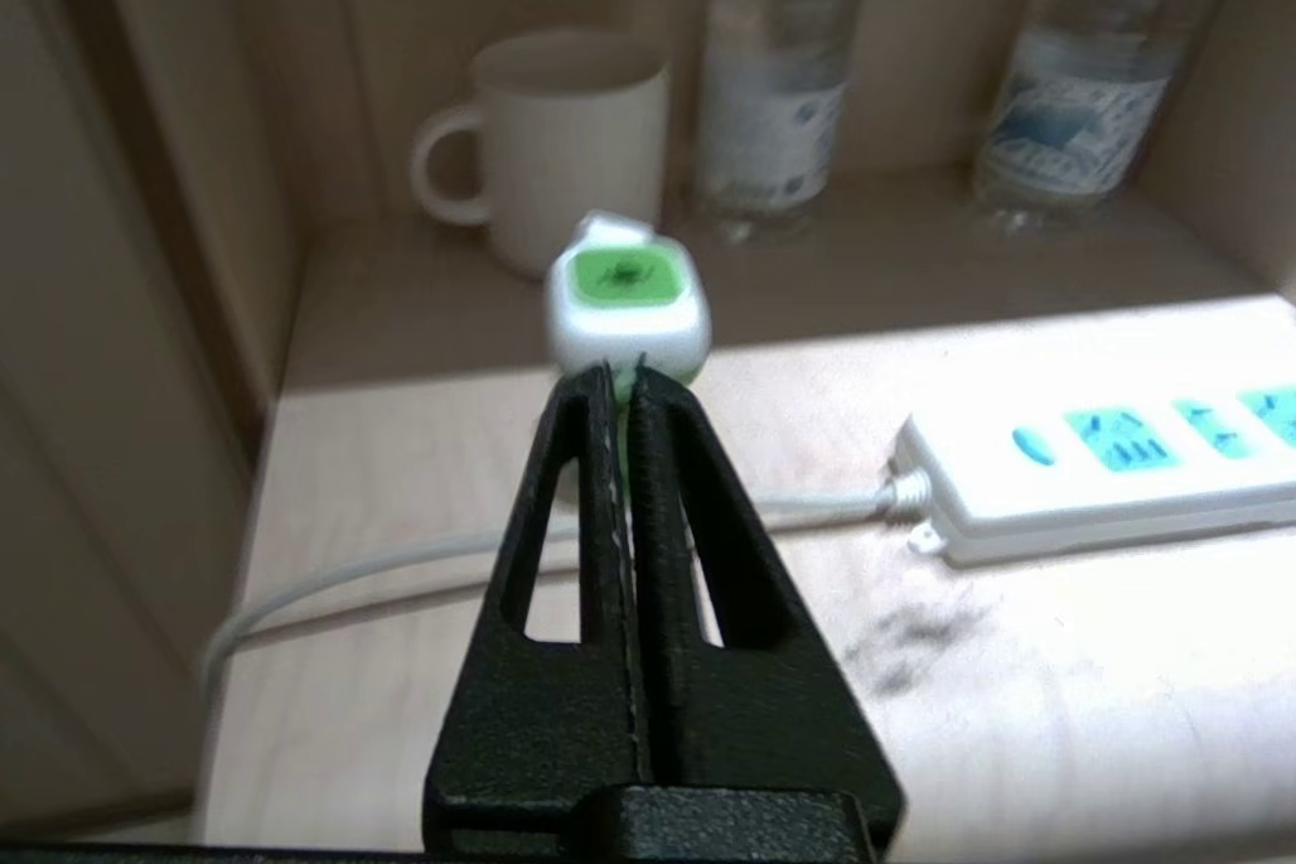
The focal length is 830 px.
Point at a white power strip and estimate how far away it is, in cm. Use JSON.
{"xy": [1084, 468], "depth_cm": 28.1}
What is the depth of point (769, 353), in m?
0.38
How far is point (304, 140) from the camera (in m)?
0.44
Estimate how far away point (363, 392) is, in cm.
36.9
